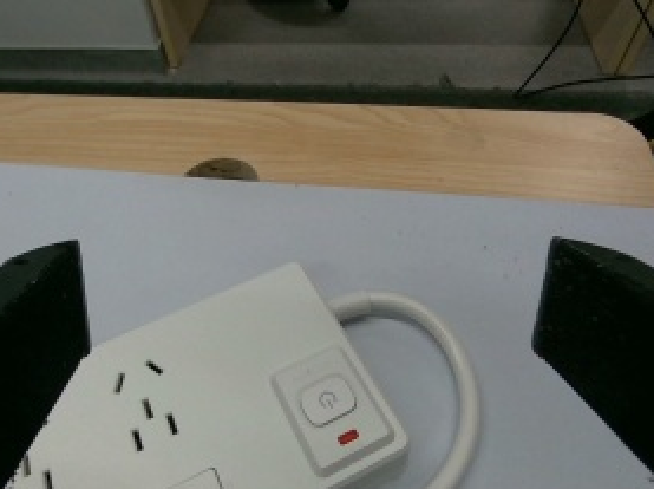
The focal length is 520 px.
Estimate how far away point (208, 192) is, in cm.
28.3
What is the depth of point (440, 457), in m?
0.18
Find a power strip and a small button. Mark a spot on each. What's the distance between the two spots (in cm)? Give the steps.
Power strip: at (223, 412), depth ≈ 17.8 cm
Small button: at (327, 398), depth ≈ 17.6 cm
Offset across the image ≈ 3.6 cm
Depth offset = 17.8 - 17.6 = 0.2 cm
Straight-line distance = sqrt(offset across the image^2 + depth offset^2) = sqrt(3.6^2 + 0.2^2) = 3.6 cm
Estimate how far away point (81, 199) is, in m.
0.29
